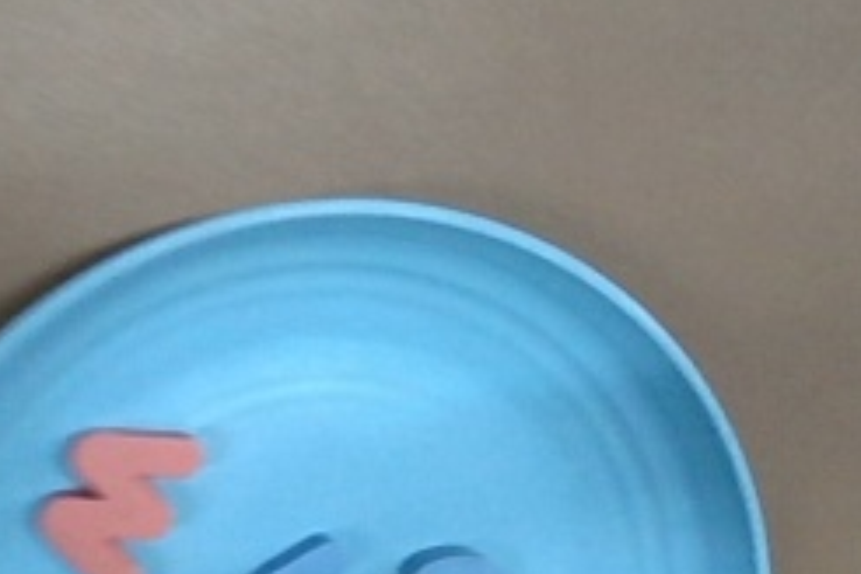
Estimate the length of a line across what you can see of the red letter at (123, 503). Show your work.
Physical span ≈ 2.1 cm
Edges: (73, 479), (171, 526)
Span in pixels = √((171 - 73)² + (526 - 479)²) = 109 px
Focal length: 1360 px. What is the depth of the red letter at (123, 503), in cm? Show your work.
Distance from the camera = focal length · physical span / span in pixels = 1360 · 2.1 / 109 = 26.2 cm
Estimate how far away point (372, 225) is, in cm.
26.2
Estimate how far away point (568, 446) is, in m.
0.299
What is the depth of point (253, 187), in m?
0.275
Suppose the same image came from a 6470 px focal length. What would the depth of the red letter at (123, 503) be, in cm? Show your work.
Distance from the camera = focal length · physical span / span in pixels = 6470 · 2.1 / 109 = 124.7 cm
